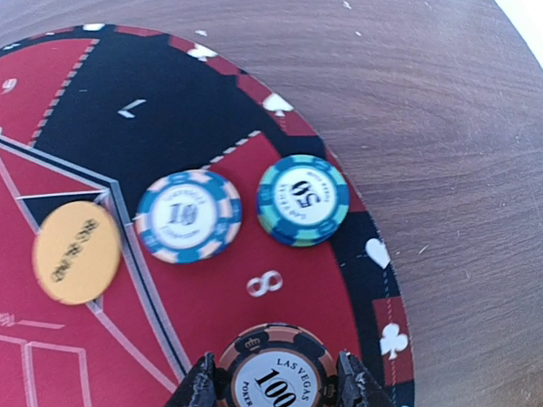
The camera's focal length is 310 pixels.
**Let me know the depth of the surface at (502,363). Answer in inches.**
4.8 inches.

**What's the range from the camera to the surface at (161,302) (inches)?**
4.8 inches.

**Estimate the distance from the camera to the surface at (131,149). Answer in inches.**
5.7 inches.

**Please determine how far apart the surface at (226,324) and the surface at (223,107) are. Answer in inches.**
4.2 inches.

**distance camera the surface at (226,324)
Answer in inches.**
4.8 inches.

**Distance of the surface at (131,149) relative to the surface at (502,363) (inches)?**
9.2 inches.

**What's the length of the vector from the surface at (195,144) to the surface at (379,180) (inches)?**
3.7 inches.

